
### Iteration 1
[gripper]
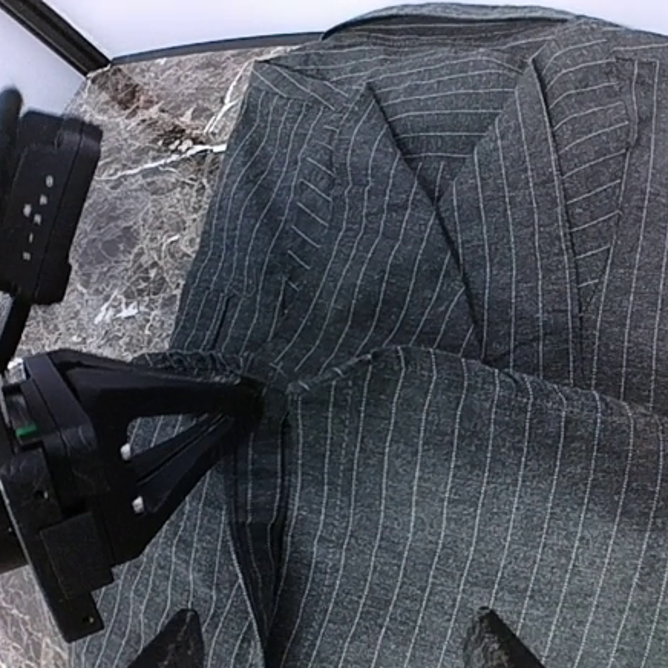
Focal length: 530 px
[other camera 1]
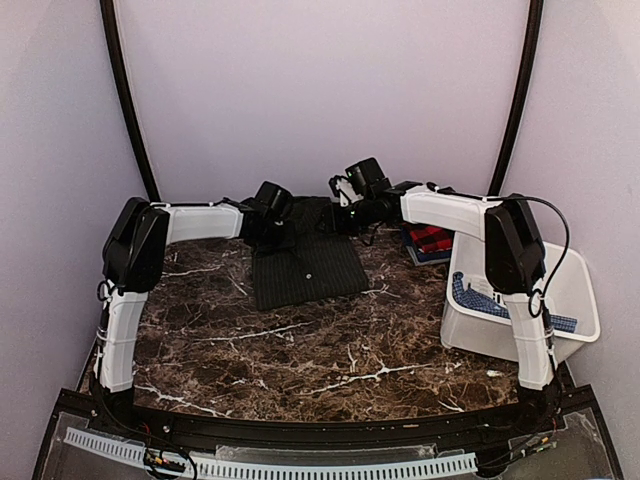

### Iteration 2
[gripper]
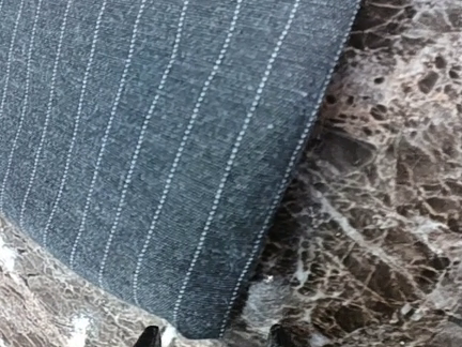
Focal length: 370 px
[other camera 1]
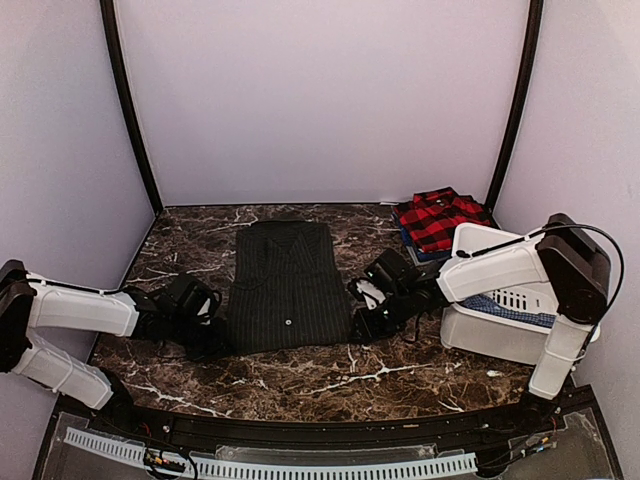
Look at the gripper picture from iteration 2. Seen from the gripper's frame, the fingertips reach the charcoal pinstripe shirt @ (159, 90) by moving 15 millimetres left, 61 millimetres up and 31 millimetres forward.
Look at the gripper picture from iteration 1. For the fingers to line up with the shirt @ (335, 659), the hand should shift 1 millimetre right.
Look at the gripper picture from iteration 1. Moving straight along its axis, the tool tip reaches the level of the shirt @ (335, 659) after 52 millimetres.
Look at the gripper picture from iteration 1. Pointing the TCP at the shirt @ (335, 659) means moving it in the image down.
